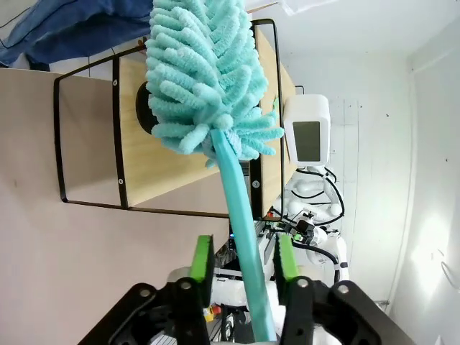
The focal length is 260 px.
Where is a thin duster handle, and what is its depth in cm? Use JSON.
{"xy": [238, 205], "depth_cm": 13.1}
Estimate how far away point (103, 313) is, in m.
0.453
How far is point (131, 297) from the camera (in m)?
0.089
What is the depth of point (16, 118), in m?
0.288
